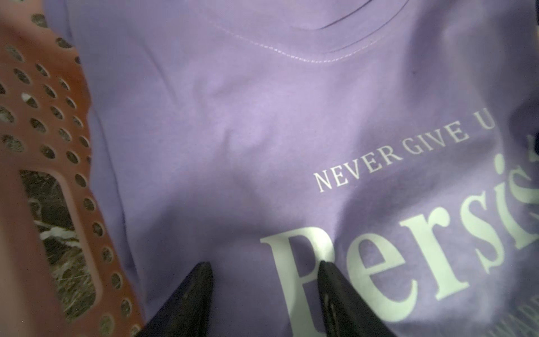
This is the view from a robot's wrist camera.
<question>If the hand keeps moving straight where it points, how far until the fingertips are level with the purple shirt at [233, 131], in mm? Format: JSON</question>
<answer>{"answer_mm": 37}</answer>
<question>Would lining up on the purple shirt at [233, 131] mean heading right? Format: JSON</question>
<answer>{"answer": false}</answer>
